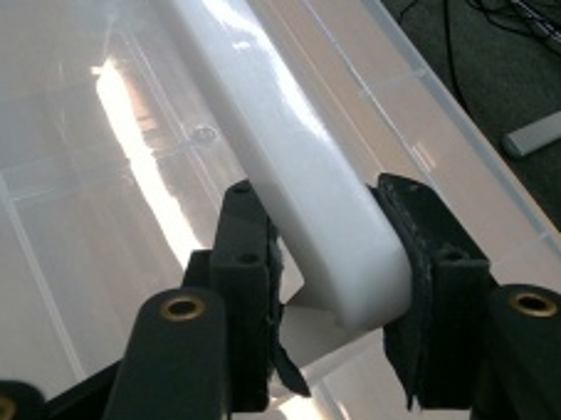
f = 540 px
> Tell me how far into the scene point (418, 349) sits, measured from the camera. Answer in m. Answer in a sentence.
Along the camera's viewing axis, point (418, 349) is 0.082m out.
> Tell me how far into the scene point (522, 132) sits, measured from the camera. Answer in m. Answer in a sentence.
Along the camera's viewing axis, point (522, 132) is 1.385m out.
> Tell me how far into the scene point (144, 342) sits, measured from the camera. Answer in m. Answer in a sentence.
Along the camera's viewing axis, point (144, 342) is 0.065m out.
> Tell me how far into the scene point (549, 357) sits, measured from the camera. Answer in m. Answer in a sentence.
Along the camera's viewing axis, point (549, 357) is 0.062m out.
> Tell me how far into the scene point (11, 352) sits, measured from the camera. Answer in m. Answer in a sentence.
Along the camera's viewing axis, point (11, 352) is 0.227m out.
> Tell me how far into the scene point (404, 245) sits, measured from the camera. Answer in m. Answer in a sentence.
Along the camera's viewing axis, point (404, 245) is 0.088m out.
